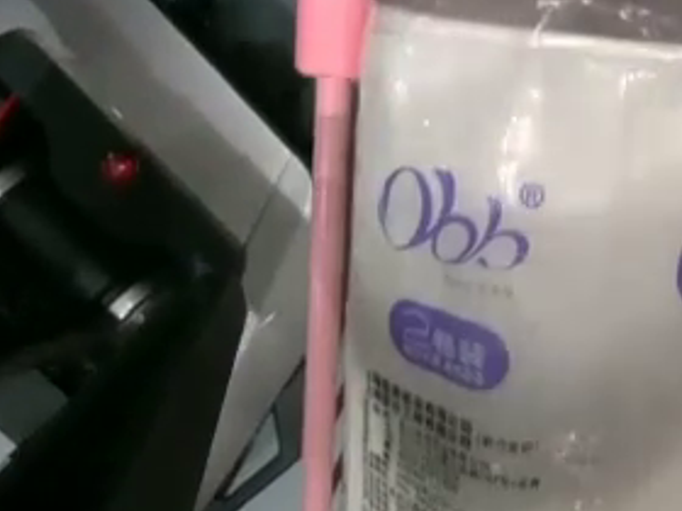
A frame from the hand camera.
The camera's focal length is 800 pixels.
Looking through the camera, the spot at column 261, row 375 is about 740 mm away.
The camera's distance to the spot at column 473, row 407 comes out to 132 mm.
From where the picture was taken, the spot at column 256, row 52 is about 854 mm away.
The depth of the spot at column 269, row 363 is 734 mm.
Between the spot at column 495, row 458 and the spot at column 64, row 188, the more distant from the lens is the spot at column 64, row 188.
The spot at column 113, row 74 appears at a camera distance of 683 mm.
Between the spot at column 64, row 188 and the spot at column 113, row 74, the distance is 117 mm.
